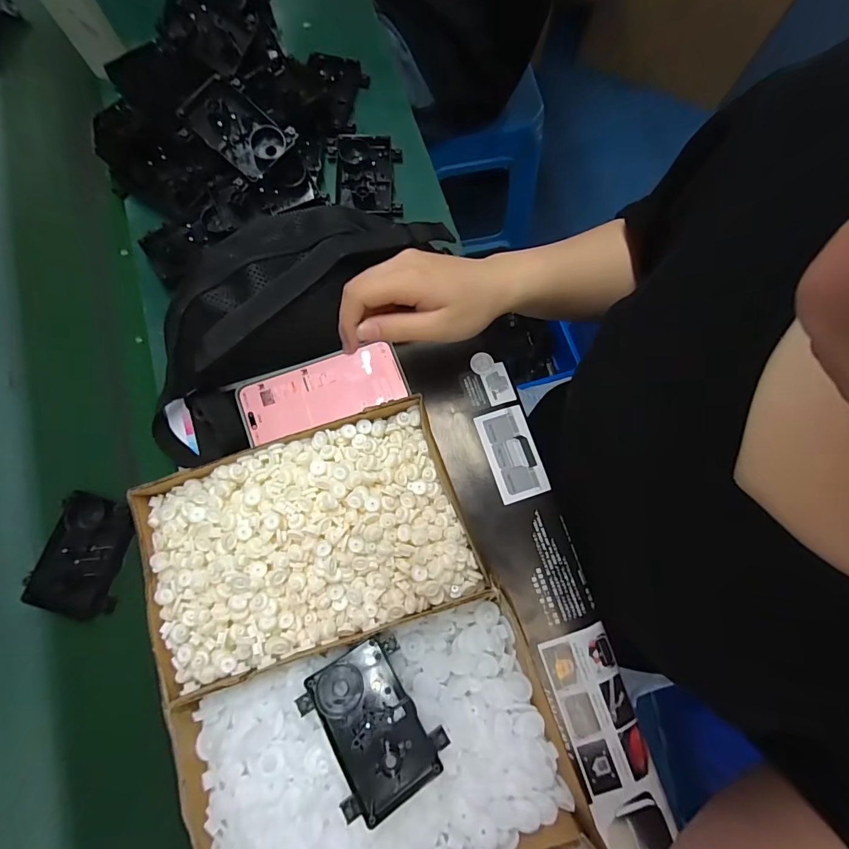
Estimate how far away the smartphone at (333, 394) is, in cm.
41.4
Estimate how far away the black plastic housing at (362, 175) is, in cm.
48.2
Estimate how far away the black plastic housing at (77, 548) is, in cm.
38.8
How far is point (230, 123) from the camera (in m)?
0.423
